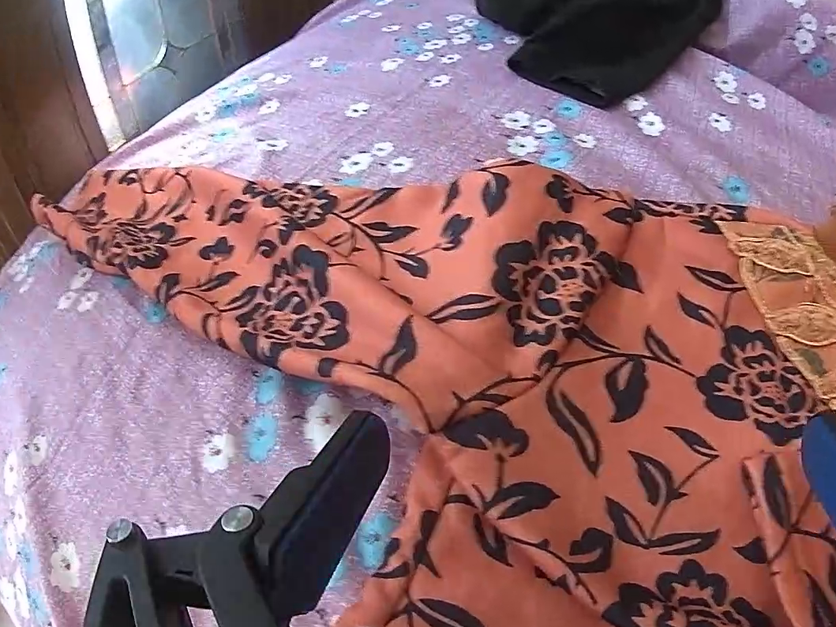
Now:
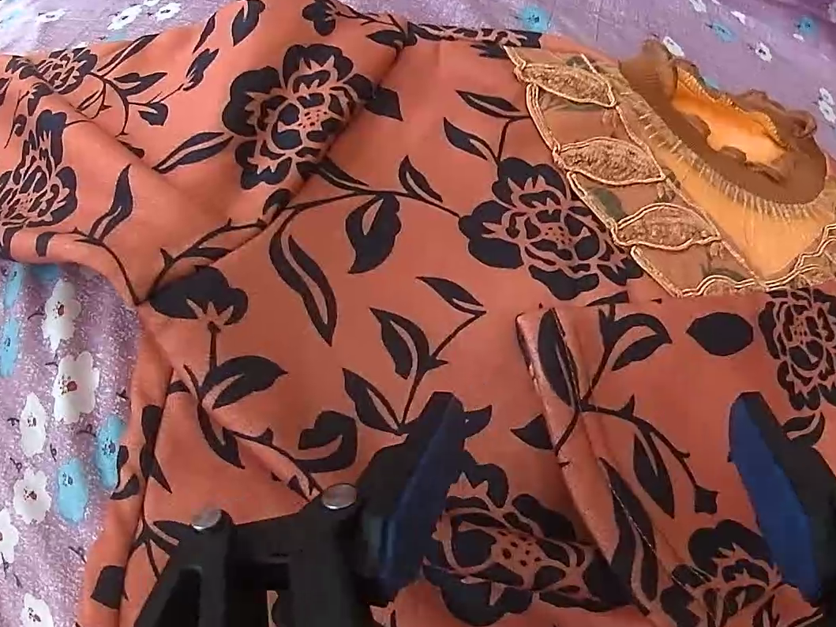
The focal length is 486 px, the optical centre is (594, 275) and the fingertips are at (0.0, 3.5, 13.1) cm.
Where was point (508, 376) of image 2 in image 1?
[735, 506]
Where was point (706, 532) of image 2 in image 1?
out of view
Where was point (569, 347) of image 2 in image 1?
[785, 484]
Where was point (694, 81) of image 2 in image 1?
out of view
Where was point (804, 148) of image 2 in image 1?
out of view
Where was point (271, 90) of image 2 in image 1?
[530, 261]
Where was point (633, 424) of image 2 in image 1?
[829, 544]
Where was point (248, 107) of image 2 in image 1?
[512, 276]
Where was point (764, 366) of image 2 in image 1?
out of view
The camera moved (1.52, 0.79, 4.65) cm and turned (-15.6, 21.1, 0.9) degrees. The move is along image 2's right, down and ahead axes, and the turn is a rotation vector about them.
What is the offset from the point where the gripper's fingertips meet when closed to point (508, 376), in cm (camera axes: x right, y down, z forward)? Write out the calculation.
Same point in image 1: (735, 506)
Lens distortion: too large to triangulate
Depth by eye ≈ 15.3 cm
Right of the camera = (x − centre x) × depth ÷ focal length = (508 − 594) × 15.3 ÷ 486 = -2.7 cm
Down from the camera = (y − centre y) × depth ÷ focal length = (376 − 275) × 15.3 ÷ 486 = 3.2 cm
From the fingertips = (right, down, depth) − fingertips = (-2.7, 3.2, 15.3) − (0.0, 3.5, 13.1) = (-2.7, -0.3, 2.2) cm
Between the fingers? no
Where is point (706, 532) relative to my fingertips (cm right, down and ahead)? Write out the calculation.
Same point in image 1: out of view, so can't triangulate
Depth by eye ≈ 14.0 cm
Right of the camera ≈ 3.7 cm
Down from the camera ≈ 8.4 cm
From the fingertips = (right, down, depth) − fingertips = (3.7, 8.4, 14.0) − (0.0, 3.5, 13.1) = (3.7, 4.9, 0.9) cm
Between the fingers? no
